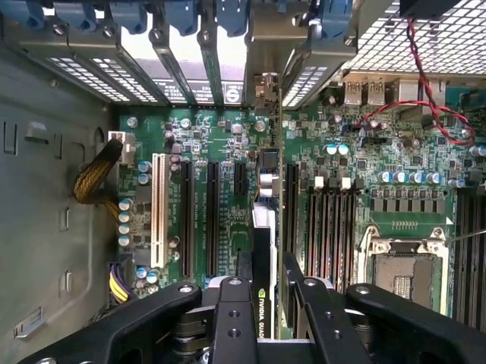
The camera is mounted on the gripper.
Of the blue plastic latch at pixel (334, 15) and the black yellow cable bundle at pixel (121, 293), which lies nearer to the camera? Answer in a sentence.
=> Comparing the blue plastic latch at pixel (334, 15) and the black yellow cable bundle at pixel (121, 293), the smaller distance from the camera belongs to the blue plastic latch.
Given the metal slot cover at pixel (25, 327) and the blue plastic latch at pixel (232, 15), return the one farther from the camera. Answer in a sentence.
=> Measured from the camera, the farther of the metal slot cover at pixel (25, 327) and the blue plastic latch at pixel (232, 15) is the metal slot cover.
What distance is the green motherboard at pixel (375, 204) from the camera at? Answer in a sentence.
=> The photo places the green motherboard at pixel (375, 204) at a depth of 23.5 cm.
